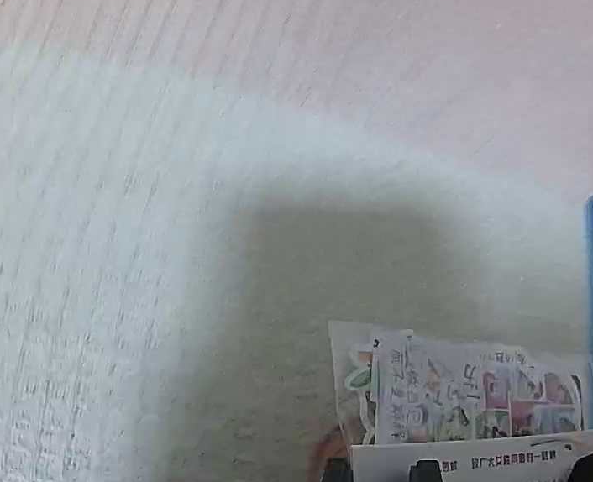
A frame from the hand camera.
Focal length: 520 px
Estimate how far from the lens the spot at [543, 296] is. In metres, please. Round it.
Approximately 0.22 m
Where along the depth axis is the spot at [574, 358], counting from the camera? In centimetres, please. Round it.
Approximately 21 cm
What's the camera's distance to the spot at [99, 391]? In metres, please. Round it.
Approximately 0.15 m
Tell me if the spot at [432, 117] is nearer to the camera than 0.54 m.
Yep
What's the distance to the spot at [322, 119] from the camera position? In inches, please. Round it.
Approximately 9 in
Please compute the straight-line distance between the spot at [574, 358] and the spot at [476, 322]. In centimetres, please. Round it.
Approximately 6 cm
